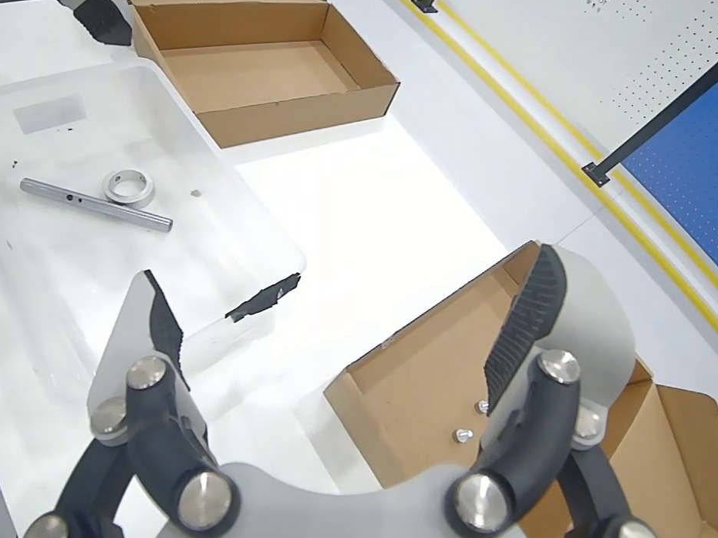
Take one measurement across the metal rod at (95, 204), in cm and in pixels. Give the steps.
Real size: about 15.1 cm
Edges: (20, 182), (171, 227)
Size in the image = sqrt((171 - 20)^2 + (227 - 182)^2) = 158 px
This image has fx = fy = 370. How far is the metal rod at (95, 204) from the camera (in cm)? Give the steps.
Distance = focal length * real size / size in the image = 370 * 15.1 / 158 = 35.4 cm
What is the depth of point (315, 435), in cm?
33.4
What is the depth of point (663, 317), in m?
1.50
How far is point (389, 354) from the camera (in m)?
0.39
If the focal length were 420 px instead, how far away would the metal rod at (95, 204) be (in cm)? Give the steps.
Distance = focal length * real size / size in the image = 420 * 15.1 / 158 = 40.1 cm
